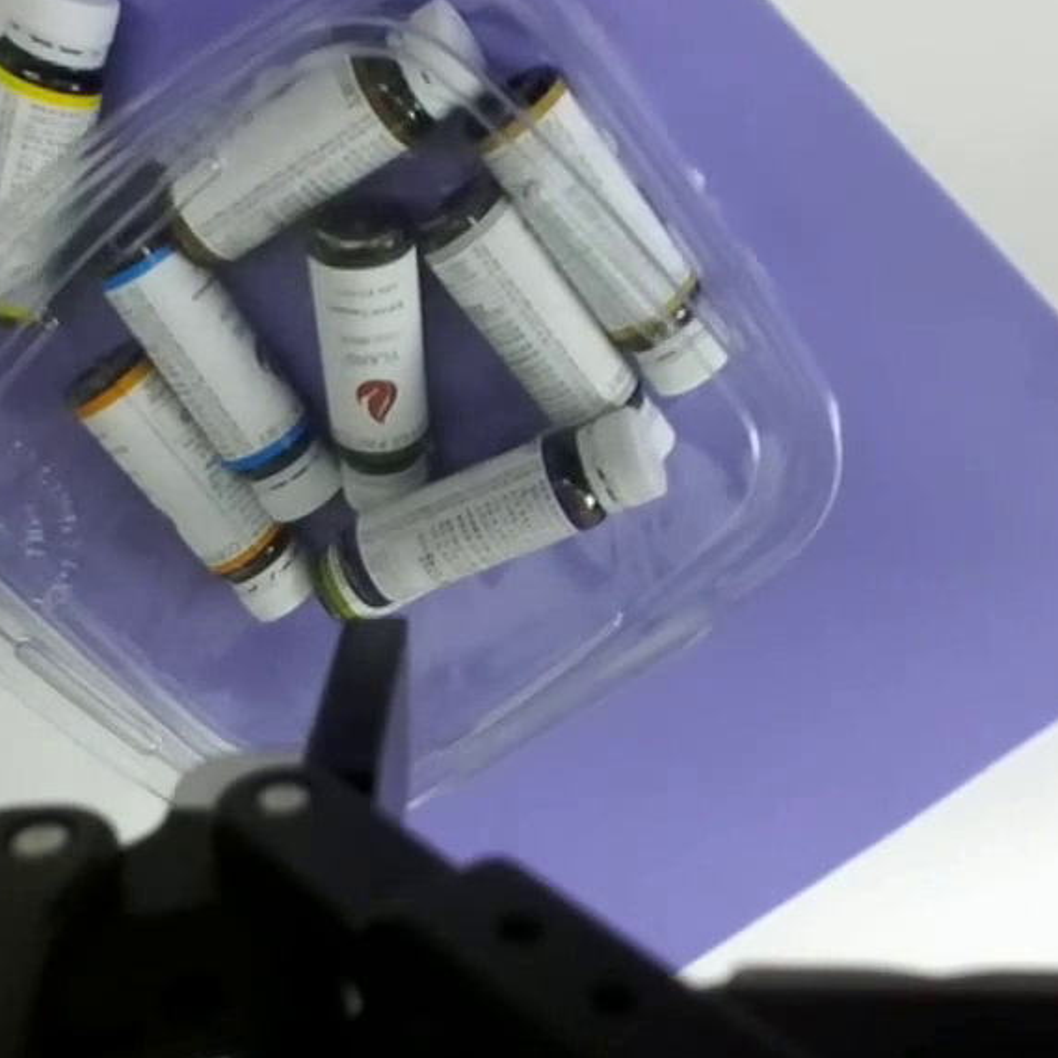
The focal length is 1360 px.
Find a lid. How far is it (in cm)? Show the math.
Location: (60, 6)
Edge pixels: (11, 0), (114, 34)
Span in pixels = √((114 - 11)² + (34 - 0)²) = 108 px
Real span ≈ 2.4 cm
Depth = focal length · real span / span in pixels = 1360 · 2.4 / 108 = 30.2 cm
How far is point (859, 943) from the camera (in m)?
0.457
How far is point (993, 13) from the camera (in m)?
0.298
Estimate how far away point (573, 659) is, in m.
0.394
